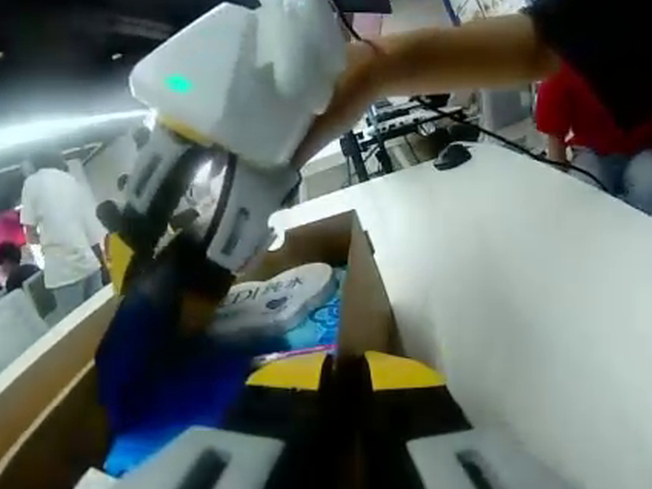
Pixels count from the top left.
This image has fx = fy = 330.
I wonder if point column 140, row 206 is further away from the camera than point column 271, row 162.
Yes
Compared with point column 111, row 6, is point column 426, row 246 farther from the camera?
No
How far apart, point to point, are point column 140, row 206 and point column 508, row 357 (millimeters)? Digits only.
251
